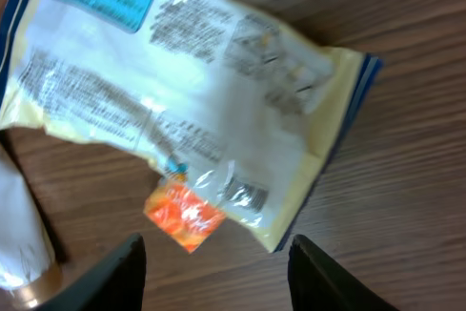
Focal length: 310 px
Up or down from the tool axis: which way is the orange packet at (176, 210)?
Down
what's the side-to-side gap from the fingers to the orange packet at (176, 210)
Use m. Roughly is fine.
Left 0.03 meters
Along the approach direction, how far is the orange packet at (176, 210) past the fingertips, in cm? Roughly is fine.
Approx. 11 centimeters
